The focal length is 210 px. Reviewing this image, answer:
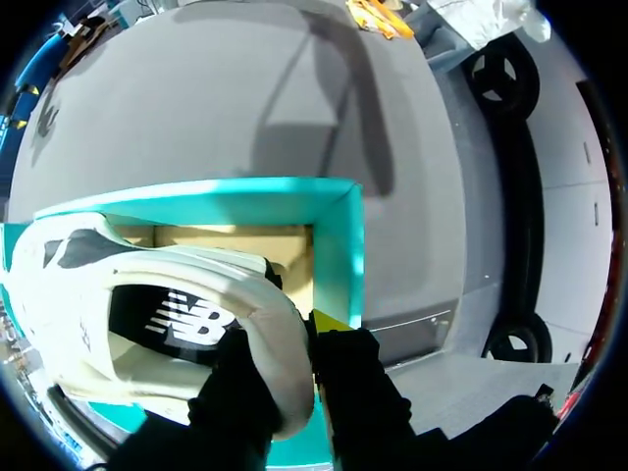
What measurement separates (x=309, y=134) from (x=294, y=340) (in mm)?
256

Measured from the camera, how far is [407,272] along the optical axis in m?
0.280

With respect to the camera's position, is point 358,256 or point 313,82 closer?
point 358,256

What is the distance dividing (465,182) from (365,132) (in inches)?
8.73

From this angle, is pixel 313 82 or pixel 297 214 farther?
pixel 313 82

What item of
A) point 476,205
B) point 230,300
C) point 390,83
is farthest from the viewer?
point 476,205

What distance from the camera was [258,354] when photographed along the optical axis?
6.5 cm

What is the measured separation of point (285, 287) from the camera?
0.819 feet

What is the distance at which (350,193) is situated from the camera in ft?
0.392

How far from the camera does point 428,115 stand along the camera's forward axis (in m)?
0.287

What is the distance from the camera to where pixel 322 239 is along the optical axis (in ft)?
0.656

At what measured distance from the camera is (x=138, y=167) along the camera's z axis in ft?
0.733

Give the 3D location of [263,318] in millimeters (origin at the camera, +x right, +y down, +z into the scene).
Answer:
(-16, 30, 69)

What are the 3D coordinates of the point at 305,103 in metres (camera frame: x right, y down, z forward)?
(-0.002, -0.189, 0.256)

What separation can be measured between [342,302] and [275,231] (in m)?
0.136

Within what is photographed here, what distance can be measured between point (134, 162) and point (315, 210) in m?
0.290

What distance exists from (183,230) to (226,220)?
0.254ft

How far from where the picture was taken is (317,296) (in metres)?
0.229

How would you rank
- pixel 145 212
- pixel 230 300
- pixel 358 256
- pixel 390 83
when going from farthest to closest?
pixel 390 83
pixel 145 212
pixel 358 256
pixel 230 300

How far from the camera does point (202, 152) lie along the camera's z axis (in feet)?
0.782

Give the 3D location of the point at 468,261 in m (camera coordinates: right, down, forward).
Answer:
(0.303, 0.050, 0.301)

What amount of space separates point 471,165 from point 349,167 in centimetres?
27.9
